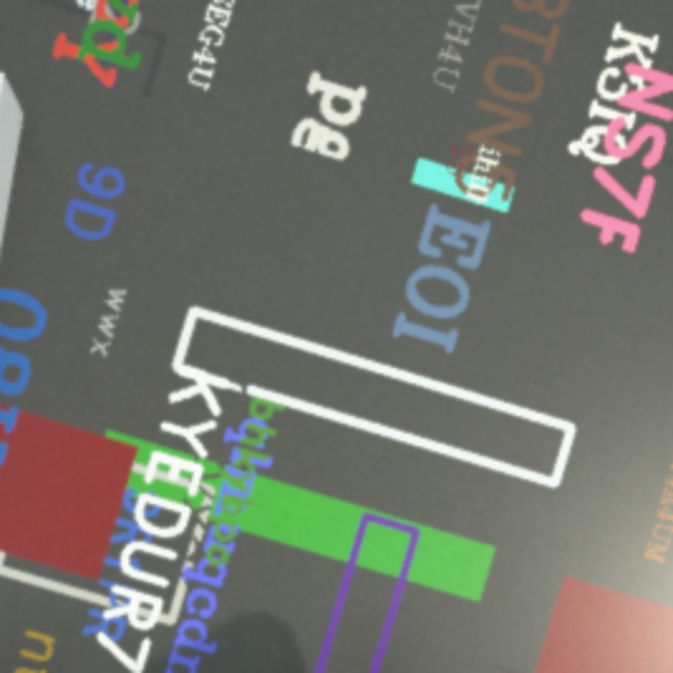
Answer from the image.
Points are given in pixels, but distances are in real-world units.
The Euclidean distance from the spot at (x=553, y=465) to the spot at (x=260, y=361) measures 55mm.
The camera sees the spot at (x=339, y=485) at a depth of 178mm.
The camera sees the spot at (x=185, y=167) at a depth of 181mm.
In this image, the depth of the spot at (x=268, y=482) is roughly 176mm.
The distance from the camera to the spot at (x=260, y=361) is 179mm.
